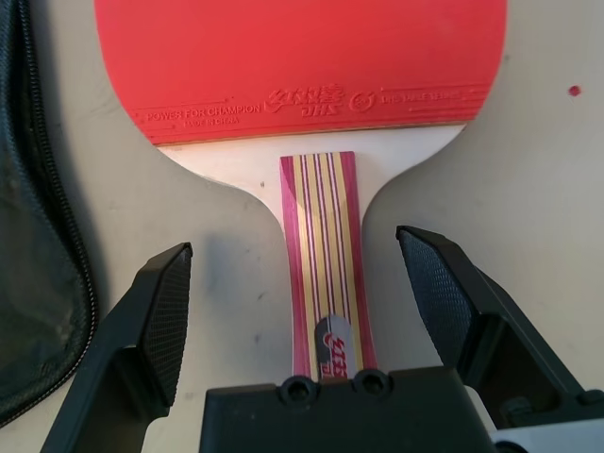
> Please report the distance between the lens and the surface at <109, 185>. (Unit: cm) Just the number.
16
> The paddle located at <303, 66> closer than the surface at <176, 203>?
yes
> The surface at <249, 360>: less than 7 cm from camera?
no
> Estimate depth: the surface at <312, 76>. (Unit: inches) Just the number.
5
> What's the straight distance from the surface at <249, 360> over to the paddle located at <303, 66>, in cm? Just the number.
12
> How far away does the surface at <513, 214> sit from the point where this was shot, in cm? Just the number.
16
